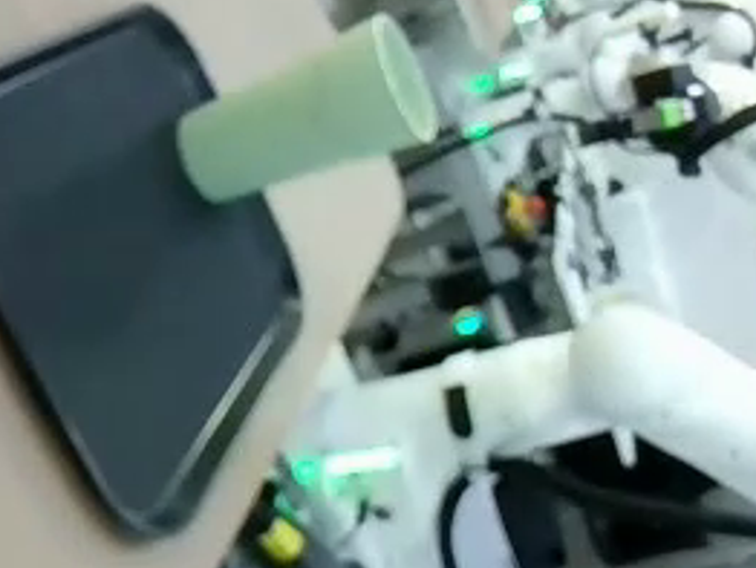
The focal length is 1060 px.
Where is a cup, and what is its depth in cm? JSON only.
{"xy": [356, 102], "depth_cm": 65.0}
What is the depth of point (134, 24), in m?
0.707
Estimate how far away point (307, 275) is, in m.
0.848
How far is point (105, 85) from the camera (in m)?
0.652
